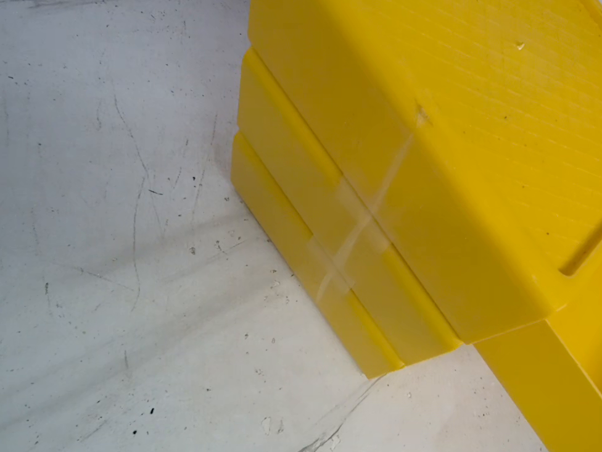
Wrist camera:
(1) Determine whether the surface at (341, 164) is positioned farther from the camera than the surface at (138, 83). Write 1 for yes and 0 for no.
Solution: 0
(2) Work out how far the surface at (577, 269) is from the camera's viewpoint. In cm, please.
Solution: 15.8 cm
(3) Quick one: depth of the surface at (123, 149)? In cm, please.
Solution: 39.1 cm
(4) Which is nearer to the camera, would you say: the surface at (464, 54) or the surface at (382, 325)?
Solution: the surface at (464, 54)
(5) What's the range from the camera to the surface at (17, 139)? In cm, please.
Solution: 37.7 cm
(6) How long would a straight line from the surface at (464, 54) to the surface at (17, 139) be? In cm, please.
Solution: 33.7 cm
